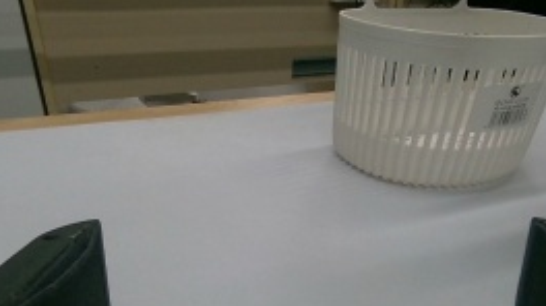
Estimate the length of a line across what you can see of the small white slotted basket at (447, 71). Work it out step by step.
True size ≈ 14.3 cm
Opposite edges: (340, 35), (538, 119)
Size in the image = √((538 − 340)² + (119 − 35)²) = 215 px
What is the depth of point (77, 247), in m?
0.080
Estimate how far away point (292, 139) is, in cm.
37.6
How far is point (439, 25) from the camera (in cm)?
35.8
